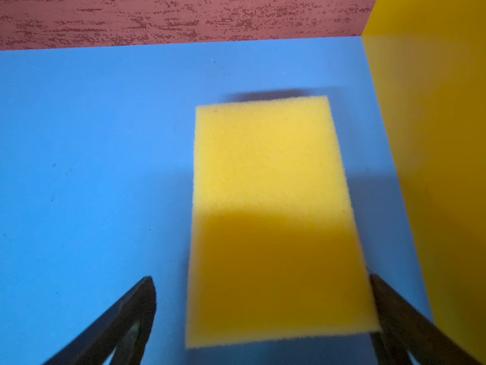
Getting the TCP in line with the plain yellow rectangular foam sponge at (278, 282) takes 0.3 in right and 0.5 in up.
